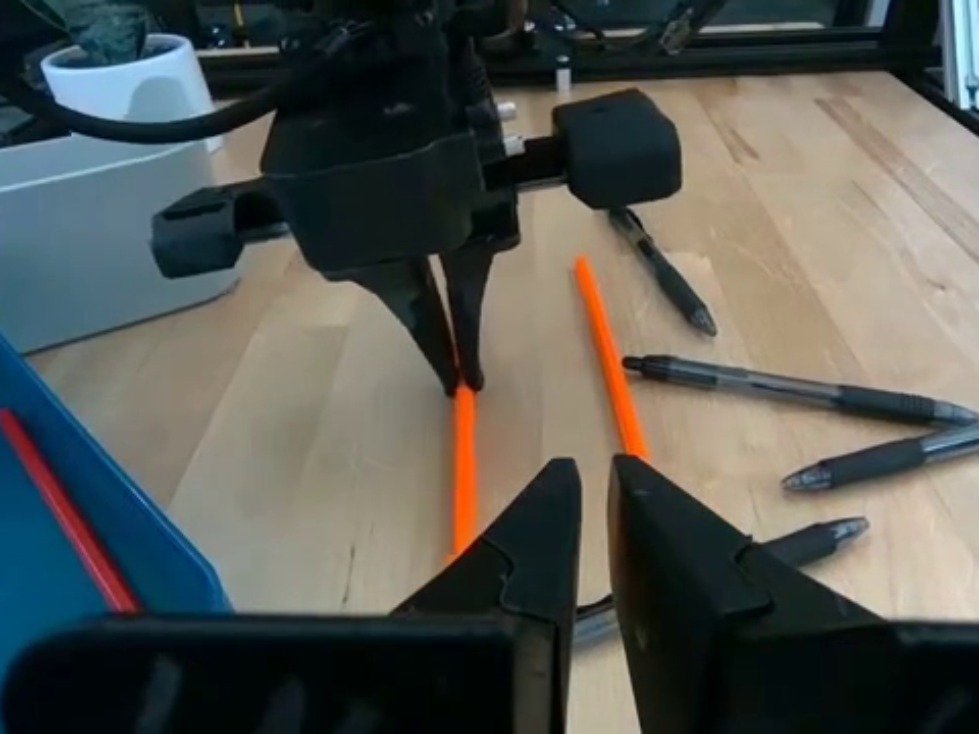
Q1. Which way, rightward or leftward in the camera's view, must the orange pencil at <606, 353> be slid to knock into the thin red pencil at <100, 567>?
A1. leftward

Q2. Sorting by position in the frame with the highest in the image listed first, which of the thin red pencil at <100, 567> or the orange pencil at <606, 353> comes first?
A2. the orange pencil

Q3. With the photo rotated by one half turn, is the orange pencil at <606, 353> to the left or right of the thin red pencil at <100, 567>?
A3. left

